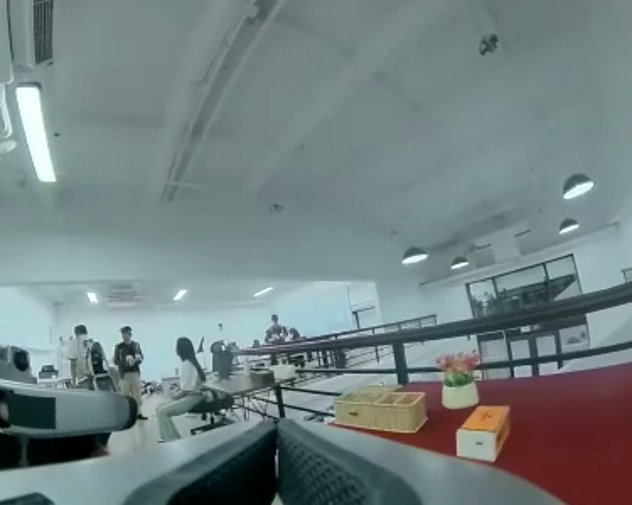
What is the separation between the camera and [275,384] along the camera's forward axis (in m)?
1.869

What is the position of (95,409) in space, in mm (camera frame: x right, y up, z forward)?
(-128, -89, 94)

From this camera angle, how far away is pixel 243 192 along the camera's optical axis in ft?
14.130

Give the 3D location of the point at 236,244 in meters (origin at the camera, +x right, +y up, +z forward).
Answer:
(-1.356, 0.153, 4.224)

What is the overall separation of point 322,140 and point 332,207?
2102 mm

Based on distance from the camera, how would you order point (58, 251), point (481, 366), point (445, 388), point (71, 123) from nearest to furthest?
point (445, 388)
point (481, 366)
point (71, 123)
point (58, 251)

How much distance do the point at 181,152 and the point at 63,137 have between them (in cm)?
142.0

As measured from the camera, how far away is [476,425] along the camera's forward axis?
0.474 metres

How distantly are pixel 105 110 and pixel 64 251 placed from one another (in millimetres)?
1986

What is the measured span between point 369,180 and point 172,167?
349.3 cm

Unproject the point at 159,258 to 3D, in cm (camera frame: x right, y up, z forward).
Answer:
(-232.9, -2.9, 333.7)

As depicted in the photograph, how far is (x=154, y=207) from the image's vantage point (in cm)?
347.0

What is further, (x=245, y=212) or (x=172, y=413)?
(x=245, y=212)

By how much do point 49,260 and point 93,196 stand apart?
1141 millimetres

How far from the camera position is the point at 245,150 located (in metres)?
3.486

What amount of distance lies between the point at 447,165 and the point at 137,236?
5.542 meters

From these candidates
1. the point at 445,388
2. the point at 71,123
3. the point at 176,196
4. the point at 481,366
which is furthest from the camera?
the point at 176,196

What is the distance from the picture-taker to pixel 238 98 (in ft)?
8.719

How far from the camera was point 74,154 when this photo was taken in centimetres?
219.5

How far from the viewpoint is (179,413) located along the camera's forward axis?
83.39 inches

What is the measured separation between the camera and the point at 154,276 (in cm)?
321.7

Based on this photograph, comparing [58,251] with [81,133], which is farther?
[58,251]

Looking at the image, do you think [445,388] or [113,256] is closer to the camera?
[445,388]
